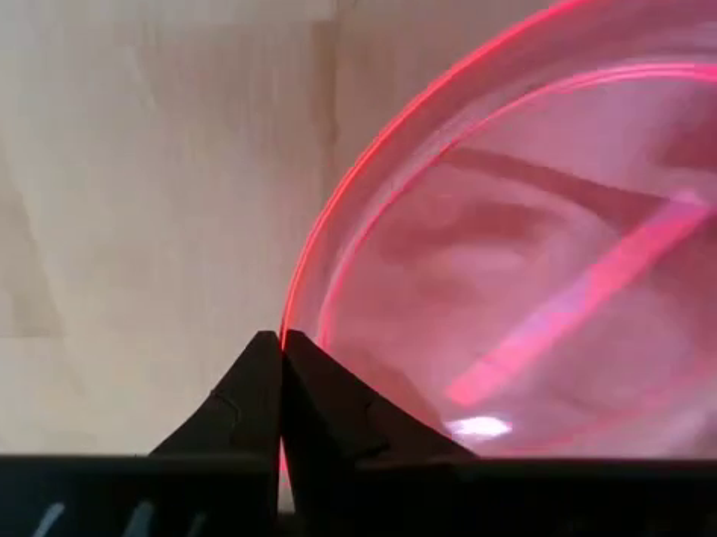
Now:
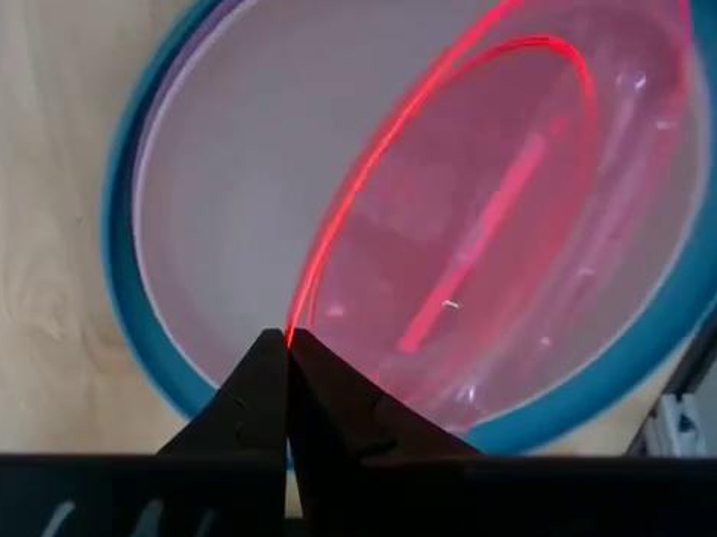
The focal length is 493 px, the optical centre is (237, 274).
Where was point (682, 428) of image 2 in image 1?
out of view
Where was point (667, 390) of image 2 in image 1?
out of view
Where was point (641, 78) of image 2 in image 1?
out of view
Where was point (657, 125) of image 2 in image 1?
out of view
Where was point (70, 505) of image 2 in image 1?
on the gripper
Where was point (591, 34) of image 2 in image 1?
out of view
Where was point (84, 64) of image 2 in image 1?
out of view
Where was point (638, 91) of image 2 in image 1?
out of view
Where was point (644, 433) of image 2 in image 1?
out of view
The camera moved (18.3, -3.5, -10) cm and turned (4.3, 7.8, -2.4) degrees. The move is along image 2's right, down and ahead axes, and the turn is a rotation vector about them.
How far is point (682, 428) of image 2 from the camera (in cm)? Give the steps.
Match in image 1: out of view, so can't triangulate
Depth by eye ~ 27.4 cm
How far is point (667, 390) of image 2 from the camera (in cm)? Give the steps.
Match in image 1: out of view, so can't triangulate
Depth by eye ~ 27.5 cm
